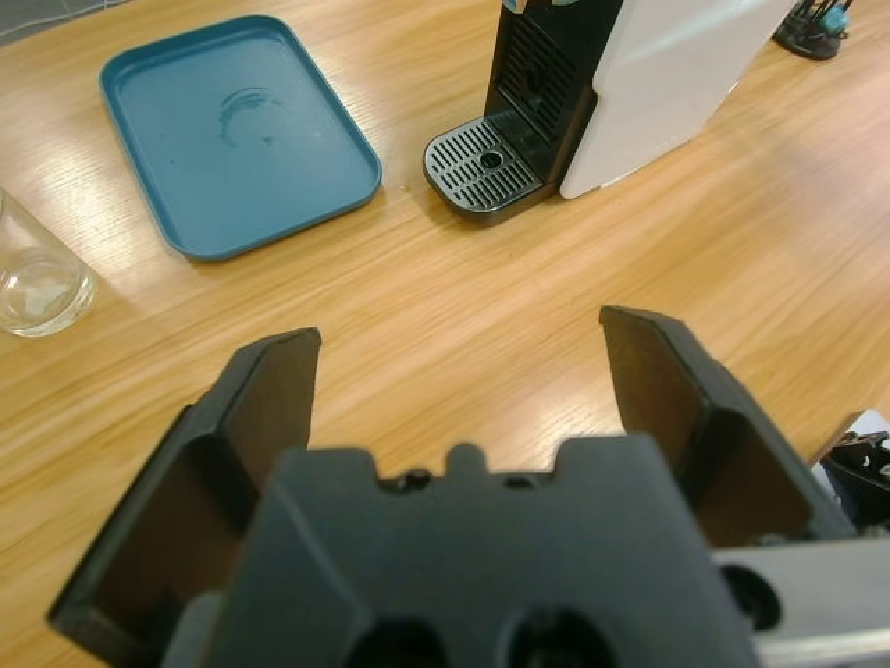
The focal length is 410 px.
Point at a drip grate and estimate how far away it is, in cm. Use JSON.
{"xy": [483, 170], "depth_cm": 32.8}
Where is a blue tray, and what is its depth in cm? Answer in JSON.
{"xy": [238, 132], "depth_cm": 34.1}
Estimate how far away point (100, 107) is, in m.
0.337
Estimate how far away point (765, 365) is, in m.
0.322
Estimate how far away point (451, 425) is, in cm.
28.1
